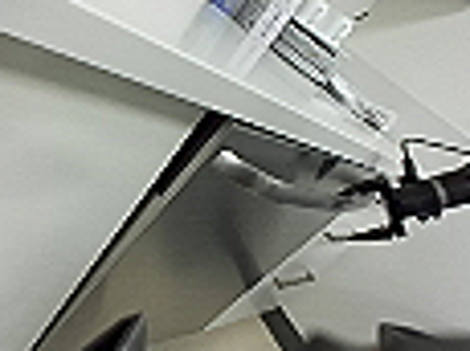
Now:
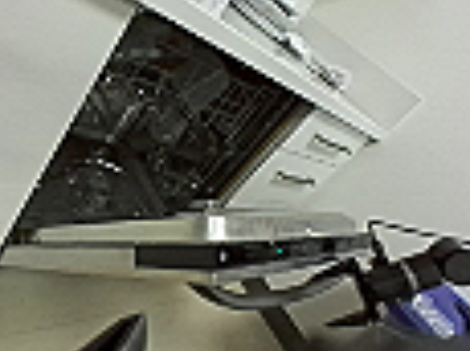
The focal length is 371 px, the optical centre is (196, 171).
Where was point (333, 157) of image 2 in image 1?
hidden
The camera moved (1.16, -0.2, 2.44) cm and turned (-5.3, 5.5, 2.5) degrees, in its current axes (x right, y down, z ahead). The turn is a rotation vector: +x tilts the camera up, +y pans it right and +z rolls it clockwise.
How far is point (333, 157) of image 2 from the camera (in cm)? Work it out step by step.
In image 1: hidden, so can't triangulate
Estimated depth: about 136.8 cm
